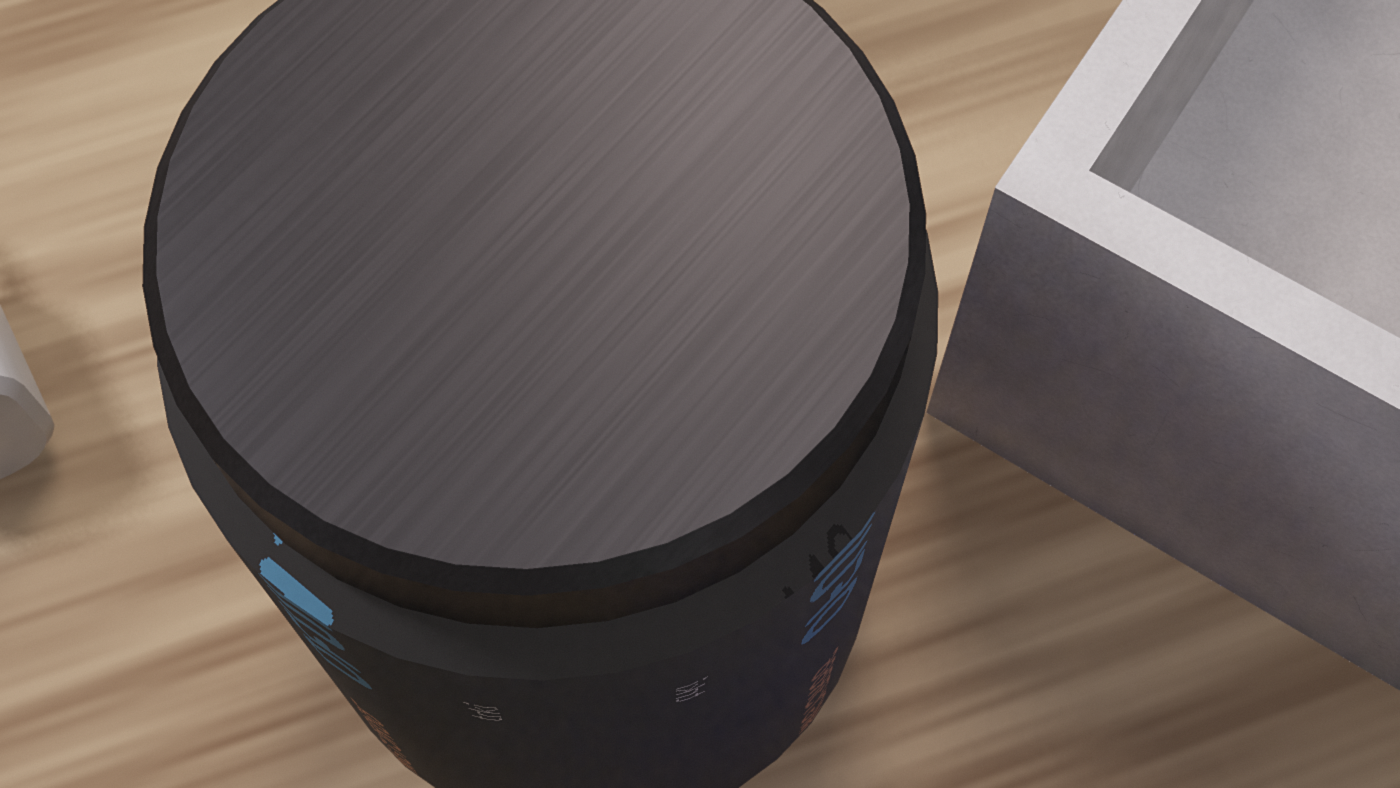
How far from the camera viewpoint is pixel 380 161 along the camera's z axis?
0.599 ft

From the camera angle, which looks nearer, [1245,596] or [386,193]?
[386,193]

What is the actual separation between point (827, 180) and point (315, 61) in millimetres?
57

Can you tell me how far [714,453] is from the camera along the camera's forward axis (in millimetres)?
169

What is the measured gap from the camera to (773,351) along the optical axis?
17.4cm

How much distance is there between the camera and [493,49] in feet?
0.617

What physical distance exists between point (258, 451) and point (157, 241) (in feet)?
0.087

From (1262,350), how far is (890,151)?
69 millimetres

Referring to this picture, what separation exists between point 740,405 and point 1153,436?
10.7 centimetres

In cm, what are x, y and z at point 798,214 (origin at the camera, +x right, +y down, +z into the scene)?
(1.0, -1.9, 18.0)

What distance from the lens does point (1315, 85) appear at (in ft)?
1.052

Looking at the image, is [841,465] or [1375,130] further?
[1375,130]

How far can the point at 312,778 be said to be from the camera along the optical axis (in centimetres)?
27.2

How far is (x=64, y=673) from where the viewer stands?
0.914 ft

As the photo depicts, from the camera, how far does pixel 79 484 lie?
292 millimetres

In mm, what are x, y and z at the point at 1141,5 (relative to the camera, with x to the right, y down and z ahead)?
(61, -54, 240)

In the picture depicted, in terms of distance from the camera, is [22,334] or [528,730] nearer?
[528,730]

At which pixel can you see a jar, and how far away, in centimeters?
[550,366], 17.3 centimeters
